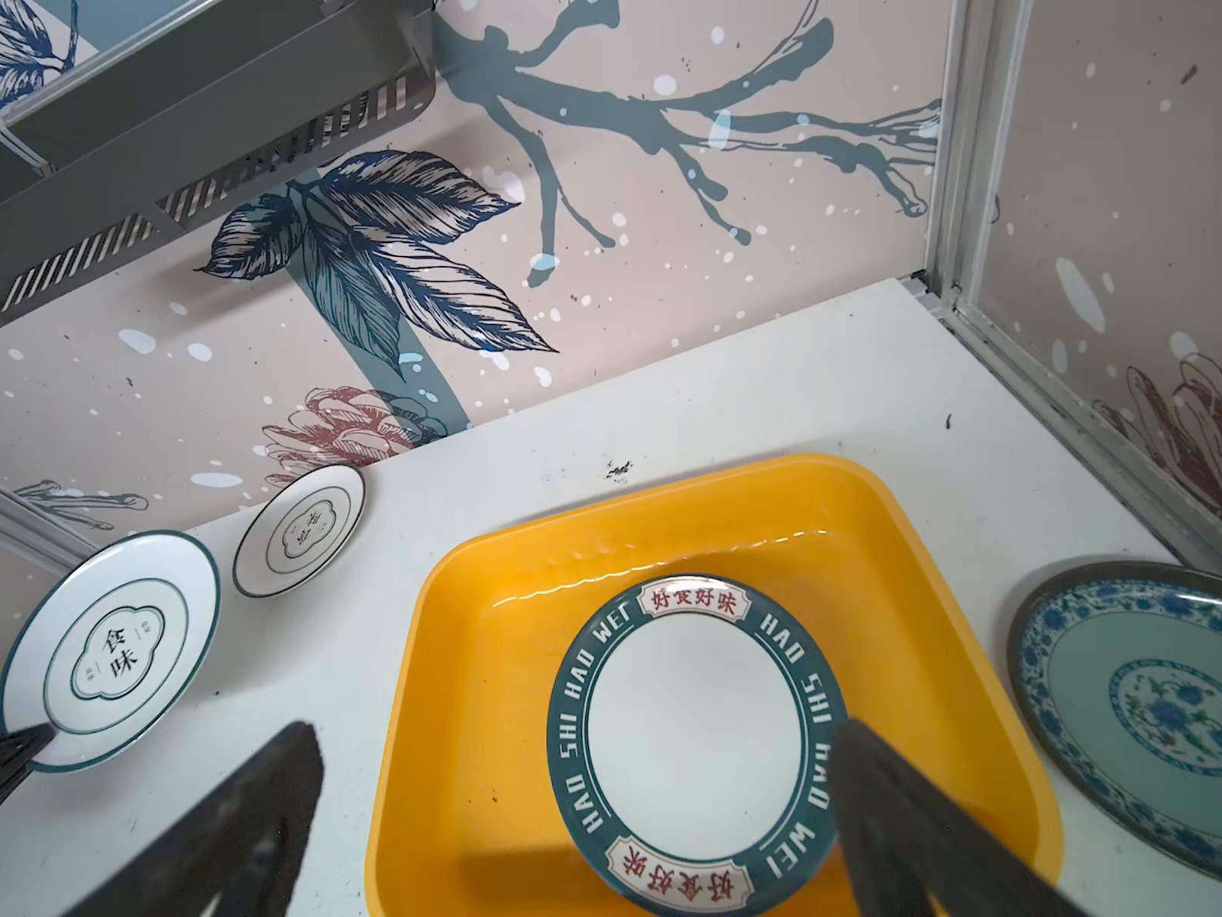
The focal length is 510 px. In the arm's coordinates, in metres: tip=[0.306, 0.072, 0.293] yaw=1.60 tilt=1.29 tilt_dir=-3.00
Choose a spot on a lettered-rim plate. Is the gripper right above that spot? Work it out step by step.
Lettered-rim plate: at (742, 883)
Spot straight below the gripper: below the image
Offset right in the image ≈ -0.001 m
Offset up in the image ≈ 0.012 m
Image right, in the arm's axes = (cos(yaw), sin(yaw)) = (cos(1.60), sin(1.60)) = (-0.029, 1.000)
Image up, in the arm's axes = (-sin(yaw), cos(yaw)) = (-1.000, -0.029)
Move = offset right × image right + offset up × image up = -0.001 × (-0.029, 1.000) + 0.012 × (-1.000, -0.029) = (-0.012, -0.001) m
Goal = tip + move = (0.306, 0.072) + (-0.012, -0.001) = (0.294, 0.071) m
Distance to move = √((-0.012)² + (-0.001)²) = 0.012 m
Lined up (within 0.02 m)? 0.012 < 0.02, so yes
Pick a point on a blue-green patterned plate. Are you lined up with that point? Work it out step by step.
Blue-green patterned plate: at (1160, 663)
Spot straight below the gripper: below the image
Offset right in the image ≈ 0.242 m
Offset up in the image ≈ 0.098 m
Image right, in the arm's axes = (cos(yaw), sin(yaw)) = (cos(1.60), sin(1.60)) = (-0.029, 1.000)
Image up, in the arm's axes = (-sin(yaw), cos(yaw)) = (-1.000, -0.029)
Move = offset right × image right + offset up × image up = 0.242 × (-0.029, 1.000) + 0.098 × (-1.000, -0.029) = (-0.105, 0.239) m
Goal = tip + move = (0.306, 0.072) + (-0.105, 0.239) = (0.201, 0.311) m
Distance to move = √((-0.105)² + 0.239²) = 0.261 m
Lined up (within 0.02 m)? 0.261 ≥ 0.02, so no
